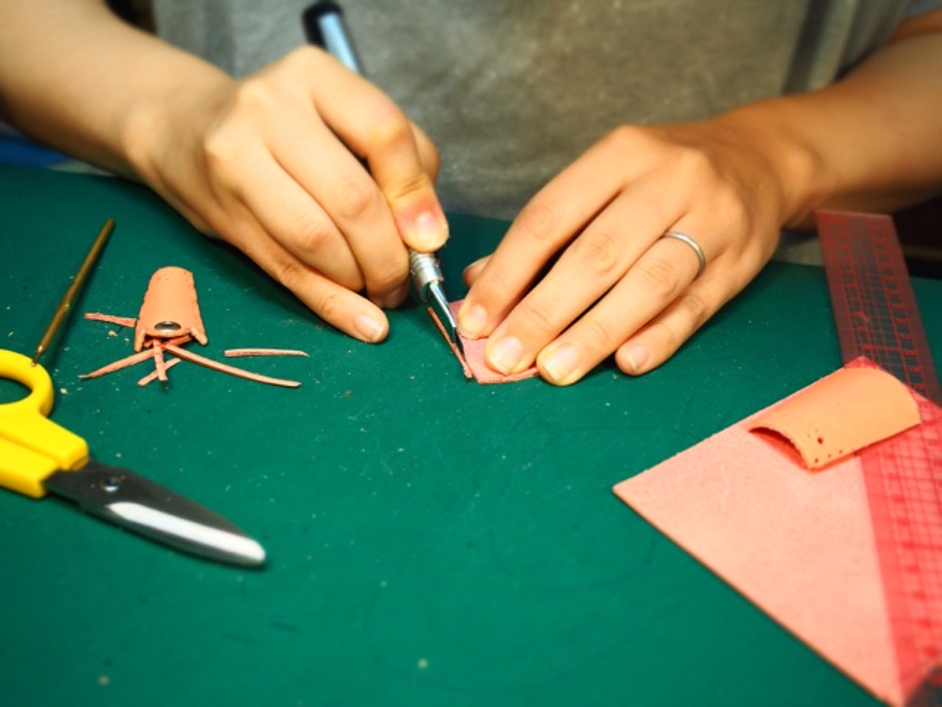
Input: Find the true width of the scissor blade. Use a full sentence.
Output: Edge to edge, the scissor blade spans 17mm.
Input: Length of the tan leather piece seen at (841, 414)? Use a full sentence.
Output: Taking its longest dimension, the tan leather piece seen at (841, 414) measures about 62mm.
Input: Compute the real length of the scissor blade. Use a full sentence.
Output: The longest visible dimension of the scissor blade is 76mm.
